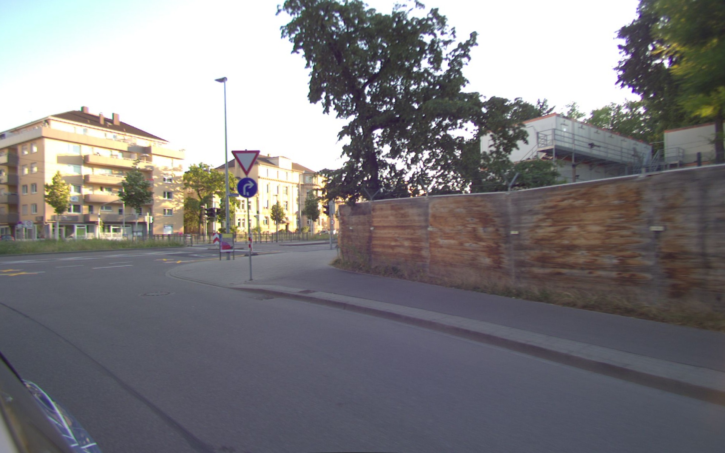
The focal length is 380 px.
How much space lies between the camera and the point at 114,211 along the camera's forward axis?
58.1m

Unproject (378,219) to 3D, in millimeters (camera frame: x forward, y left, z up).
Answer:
(11510, -660, 155)

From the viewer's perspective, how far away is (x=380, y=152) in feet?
42.6

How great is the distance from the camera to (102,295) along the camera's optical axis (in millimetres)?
8843

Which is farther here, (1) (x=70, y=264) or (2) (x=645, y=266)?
(1) (x=70, y=264)

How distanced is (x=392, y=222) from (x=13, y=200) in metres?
65.8

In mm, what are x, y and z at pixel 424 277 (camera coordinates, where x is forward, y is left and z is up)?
(9717, -1736, -1319)

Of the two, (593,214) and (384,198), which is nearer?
(593,214)

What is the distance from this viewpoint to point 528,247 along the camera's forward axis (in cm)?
756

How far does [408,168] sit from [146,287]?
912cm

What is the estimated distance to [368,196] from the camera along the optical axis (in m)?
12.5

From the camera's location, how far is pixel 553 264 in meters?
7.16

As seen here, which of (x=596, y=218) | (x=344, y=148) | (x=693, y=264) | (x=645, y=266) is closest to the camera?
(x=693, y=264)

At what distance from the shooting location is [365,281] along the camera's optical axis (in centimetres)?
985

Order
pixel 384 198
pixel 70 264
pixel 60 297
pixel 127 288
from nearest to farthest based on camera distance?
pixel 60 297 < pixel 127 288 < pixel 384 198 < pixel 70 264

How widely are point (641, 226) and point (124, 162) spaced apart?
66485mm

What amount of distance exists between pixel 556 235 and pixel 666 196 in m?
1.84

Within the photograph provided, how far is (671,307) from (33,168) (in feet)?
225

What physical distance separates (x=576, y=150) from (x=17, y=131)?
73.4m

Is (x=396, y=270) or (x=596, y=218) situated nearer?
(x=596, y=218)

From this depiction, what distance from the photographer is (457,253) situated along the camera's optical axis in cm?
910

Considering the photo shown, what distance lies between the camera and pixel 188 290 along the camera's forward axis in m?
9.70

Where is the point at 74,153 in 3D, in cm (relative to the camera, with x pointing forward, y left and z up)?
(5773, 4326, 1069)
